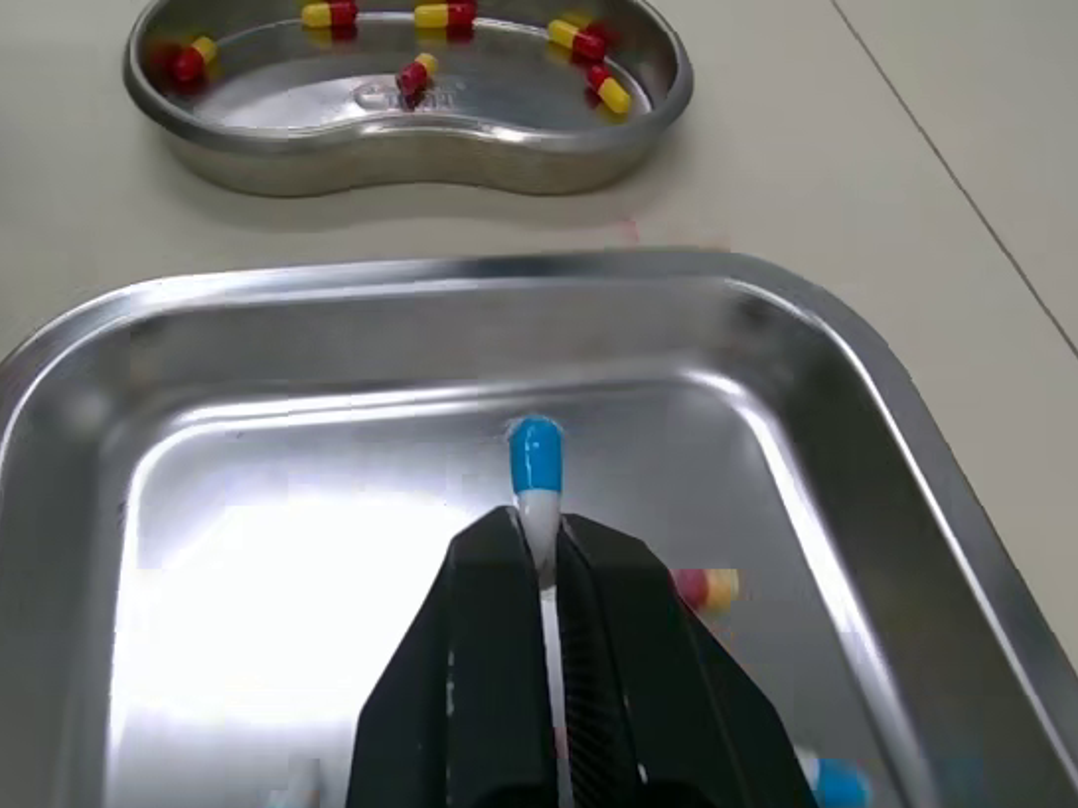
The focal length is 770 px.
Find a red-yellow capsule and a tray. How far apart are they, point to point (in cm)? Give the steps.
Red-yellow capsule: pixel (563, 34), depth ≈ 28.5 cm
Tray: pixel (305, 89), depth ≈ 26.9 cm
Offset in the image plane ≈ 9.7 cm
Depth offset = 28.5 − 26.9 = 1.6 cm
Straight-line distance = √(offset in the image plane² + depth offset²) = √(9.7² + 1.6²) = 9.8 cm
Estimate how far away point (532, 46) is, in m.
0.289
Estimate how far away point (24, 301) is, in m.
0.211
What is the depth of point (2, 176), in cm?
23.7
